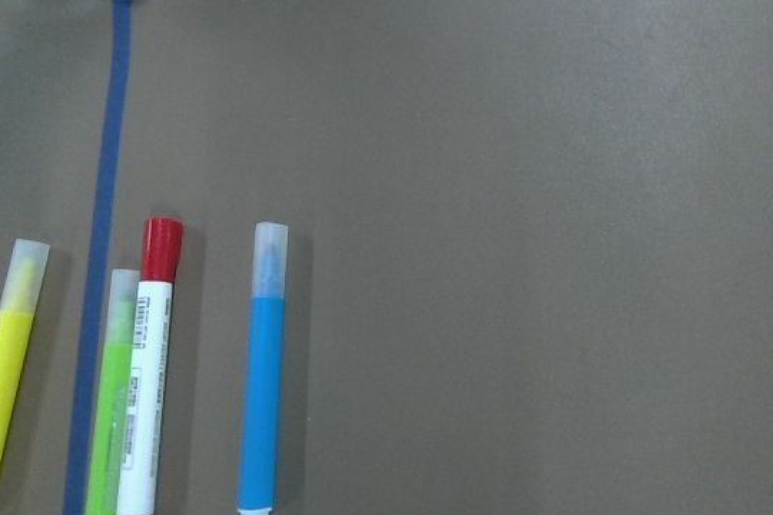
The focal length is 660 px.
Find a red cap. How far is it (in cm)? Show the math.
Pixel: (161, 231)
Endpoints: (159, 280), (164, 218)
Span in the image = sqrt((164 - 159)**2 + (280 - 218)**2) = 62 px
Real span ~ 3.0 cm
Distance = focal length * real span / span in the image = 660 * 3.0 / 62 = 31.9 cm
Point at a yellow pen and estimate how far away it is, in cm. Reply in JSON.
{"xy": [30, 255], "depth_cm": 33.3}
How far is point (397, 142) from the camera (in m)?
0.327
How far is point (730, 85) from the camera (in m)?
0.315
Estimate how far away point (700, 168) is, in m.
0.309
